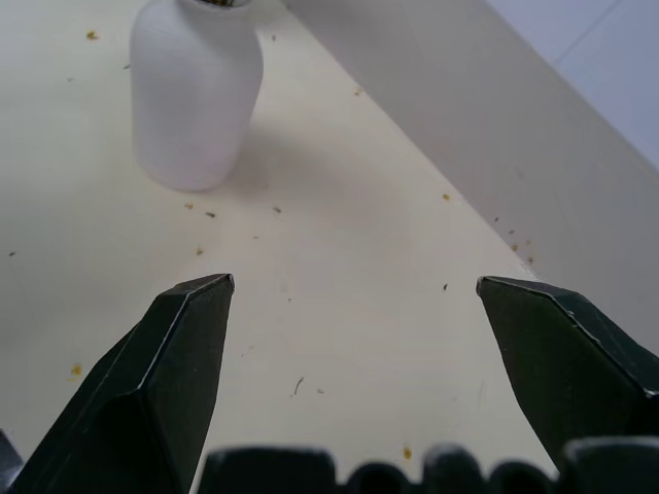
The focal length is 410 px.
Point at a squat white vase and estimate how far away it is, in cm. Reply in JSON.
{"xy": [196, 50], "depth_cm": 20.8}
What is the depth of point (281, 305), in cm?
29.4
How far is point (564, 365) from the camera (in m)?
0.071
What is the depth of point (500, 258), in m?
0.421
